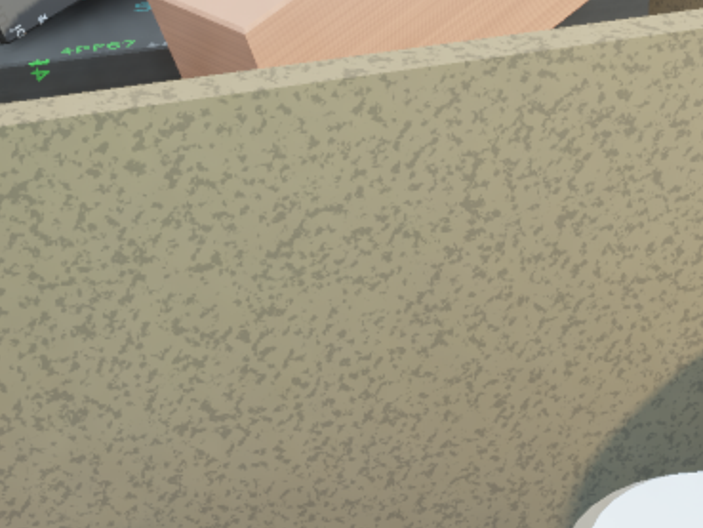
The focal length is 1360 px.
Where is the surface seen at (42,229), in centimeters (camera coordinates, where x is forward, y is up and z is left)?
(28.8, 0.7, 6.6)

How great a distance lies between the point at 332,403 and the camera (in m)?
0.344

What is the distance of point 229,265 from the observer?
1.019ft

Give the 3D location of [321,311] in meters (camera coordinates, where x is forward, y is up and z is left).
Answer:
(0.327, -0.011, 0.007)

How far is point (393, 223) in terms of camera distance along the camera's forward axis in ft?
1.055

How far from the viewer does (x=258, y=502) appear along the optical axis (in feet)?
1.157

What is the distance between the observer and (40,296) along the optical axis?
29.6cm

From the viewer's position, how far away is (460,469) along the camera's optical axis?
373mm

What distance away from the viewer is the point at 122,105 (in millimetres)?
281

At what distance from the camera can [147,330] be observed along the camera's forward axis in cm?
31.2

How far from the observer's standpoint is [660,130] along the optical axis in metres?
0.336
